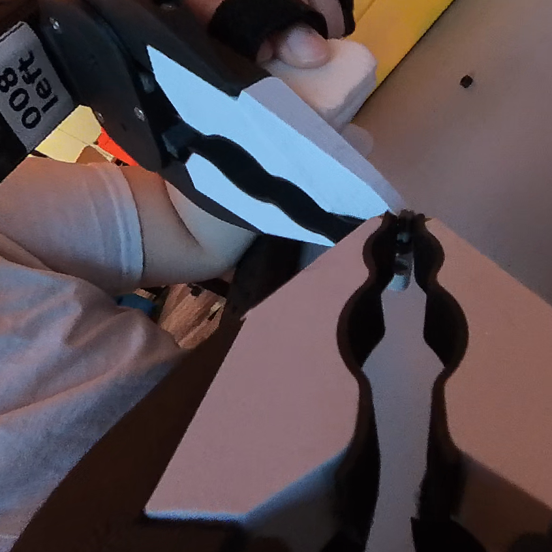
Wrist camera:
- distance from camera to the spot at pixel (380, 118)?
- Roughly 0.420 metres
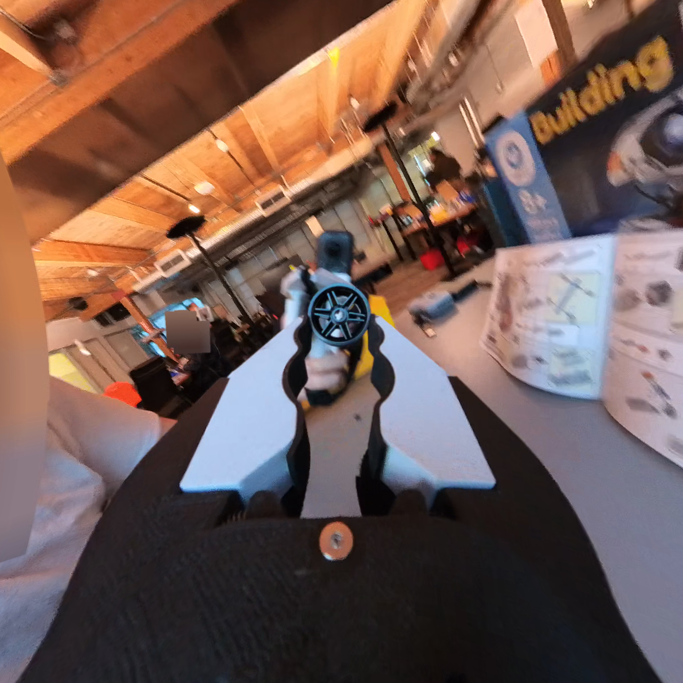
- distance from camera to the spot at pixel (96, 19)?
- Roughly 2.184 metres
